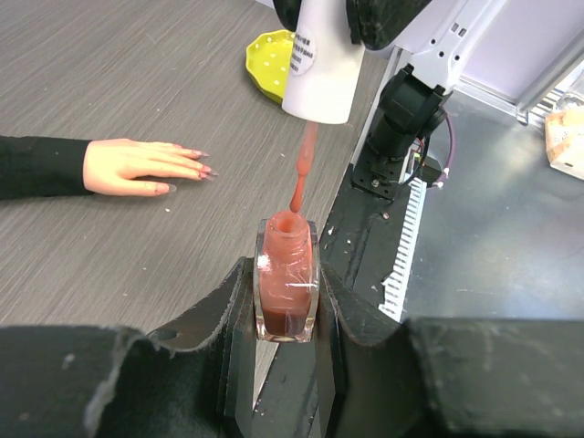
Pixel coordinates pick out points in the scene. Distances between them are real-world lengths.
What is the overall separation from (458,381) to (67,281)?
1.412 feet

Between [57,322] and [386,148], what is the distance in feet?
1.548

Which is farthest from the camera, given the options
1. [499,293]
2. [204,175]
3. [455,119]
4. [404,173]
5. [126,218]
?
[455,119]

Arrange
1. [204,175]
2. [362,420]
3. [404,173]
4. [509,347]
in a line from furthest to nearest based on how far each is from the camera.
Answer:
[404,173], [204,175], [362,420], [509,347]

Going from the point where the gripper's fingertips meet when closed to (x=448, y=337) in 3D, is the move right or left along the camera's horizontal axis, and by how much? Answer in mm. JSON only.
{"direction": "right", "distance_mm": 17}

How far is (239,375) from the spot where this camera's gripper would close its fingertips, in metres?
0.067

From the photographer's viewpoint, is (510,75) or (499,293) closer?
(499,293)

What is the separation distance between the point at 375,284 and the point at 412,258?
76 millimetres

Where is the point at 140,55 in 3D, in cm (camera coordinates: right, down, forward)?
(-24.3, -26.5, 56.9)

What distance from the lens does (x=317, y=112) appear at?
0.256 ft

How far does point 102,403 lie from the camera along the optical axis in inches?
1.22

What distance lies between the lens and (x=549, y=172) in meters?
0.657

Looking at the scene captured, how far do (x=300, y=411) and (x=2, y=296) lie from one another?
32.2 centimetres

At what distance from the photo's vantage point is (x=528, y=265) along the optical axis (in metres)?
0.535

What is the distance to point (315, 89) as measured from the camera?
7.5 cm

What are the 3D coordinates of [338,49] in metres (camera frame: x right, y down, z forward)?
(0.009, -0.034, 0.071)

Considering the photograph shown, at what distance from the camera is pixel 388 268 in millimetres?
472

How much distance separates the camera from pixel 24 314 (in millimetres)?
351

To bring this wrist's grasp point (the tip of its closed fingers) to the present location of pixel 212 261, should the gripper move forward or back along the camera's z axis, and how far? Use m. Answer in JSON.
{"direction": "forward", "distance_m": 0.274}

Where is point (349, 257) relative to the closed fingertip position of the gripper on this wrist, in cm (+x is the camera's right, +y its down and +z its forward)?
(7.7, 3.0, 32.0)

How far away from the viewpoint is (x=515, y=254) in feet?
1.773

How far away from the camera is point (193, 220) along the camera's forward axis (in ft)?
1.458

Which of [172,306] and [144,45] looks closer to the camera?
[172,306]

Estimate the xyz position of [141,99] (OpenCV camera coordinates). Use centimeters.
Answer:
(-22.2, -17.8, 52.3)

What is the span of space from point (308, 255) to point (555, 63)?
794mm

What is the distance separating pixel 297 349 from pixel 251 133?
316 mm

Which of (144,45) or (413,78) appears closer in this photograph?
(413,78)
